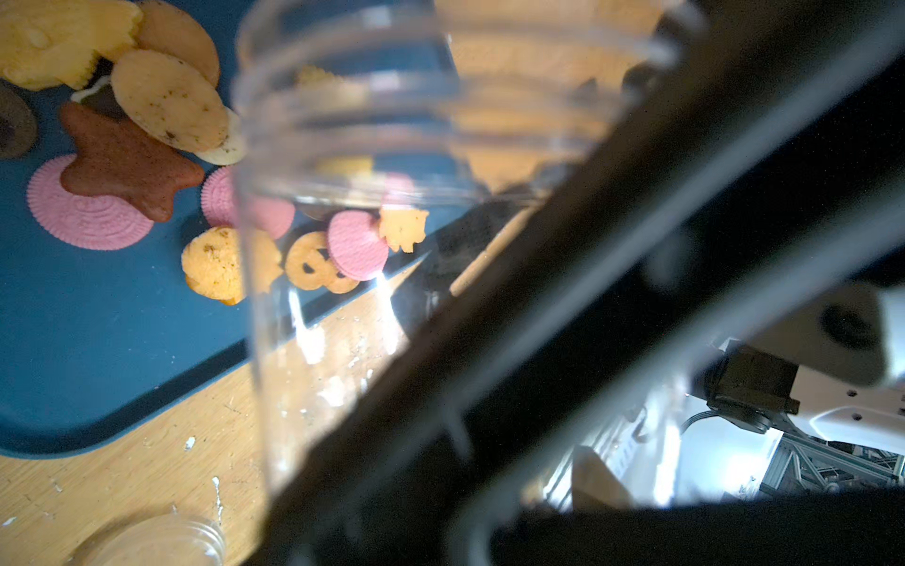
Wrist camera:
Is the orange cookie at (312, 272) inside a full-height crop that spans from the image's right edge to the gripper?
no

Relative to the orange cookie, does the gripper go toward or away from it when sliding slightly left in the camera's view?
toward

